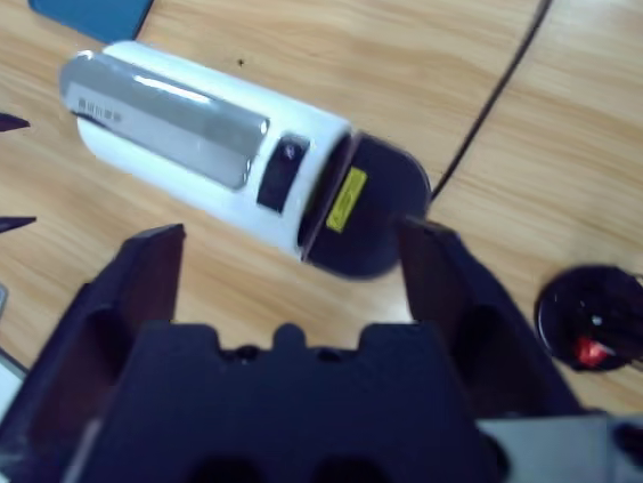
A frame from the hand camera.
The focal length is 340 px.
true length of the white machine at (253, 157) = 233 millimeters
